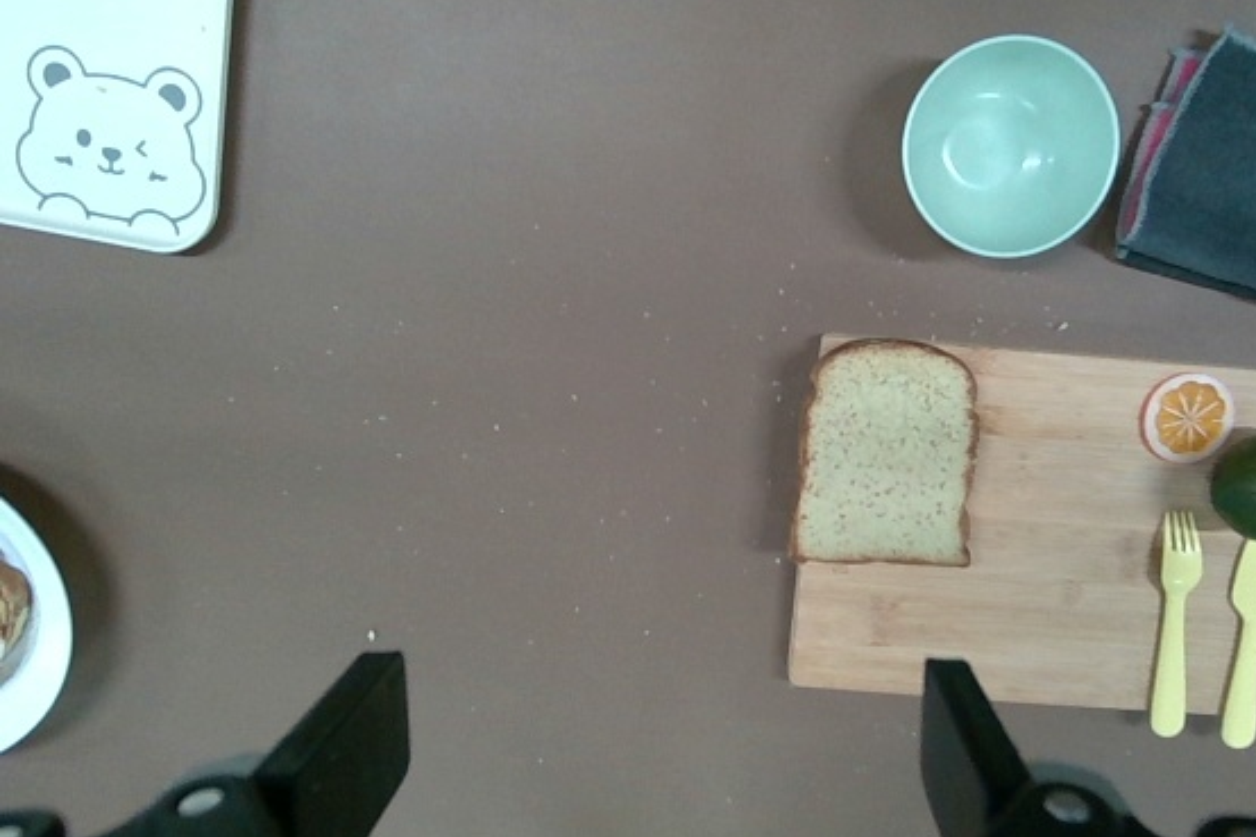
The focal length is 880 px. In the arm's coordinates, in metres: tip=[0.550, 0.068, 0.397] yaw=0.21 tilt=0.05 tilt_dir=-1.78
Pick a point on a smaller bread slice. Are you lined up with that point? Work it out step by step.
Smaller bread slice: at (889, 425)
Going straight down, the gripper lands at: (719, 353)
Error right in the image ≈ 0.103 m
Error up in the image ≈ -0.040 m
Image right, in the arm's axes = (cos(yaw), sin(yaw)) = (cos(0.21), sin(0.21)) = (0.978, 0.208)
Image up, in the arm's axes = (-sin(yaw), cos(yaw)) = (-0.208, 0.978)
Move = error right × image right + error up × image up = 0.103 × (0.978, 0.208) + (-0.040) × (-0.208, 0.978) = (0.109, -0.018) m
New position = tip + move = (0.550, 0.068) + (0.109, -0.018) = (0.659, 0.050) m
Length of the move = √(0.109² + (-0.018)²) = 0.110 m
Lined up (within 0.02 m)? 0.110 ≥ 0.02, so no
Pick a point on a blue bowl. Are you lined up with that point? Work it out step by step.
Blue bowl: at (1010, 141)
Going straight down, the gripper lands at: (719, 353)
Error right in the image ≈ 0.174 m
Error up in the image ≈ 0.127 m
Image right, in the arm's axes = (cos(yaw), sin(yaw)) = (cos(0.21), sin(0.21)) = (0.978, 0.208)
Image up, in the arm's axes = (-sin(yaw), cos(yaw)) = (-0.208, 0.978)
Move = error right × image right + error up × image up = 0.174 × (0.978, 0.208) + 0.127 × (-0.208, 0.978) = (0.144, 0.160) m
New position = tip + move = (0.550, 0.068) + (0.144, 0.160) = (0.694, 0.228) m
Length of the move = √(0.144² + 0.160²) = 0.215 m
Lined up (within 0.02 m)? 0.215 ≥ 0.02, so no
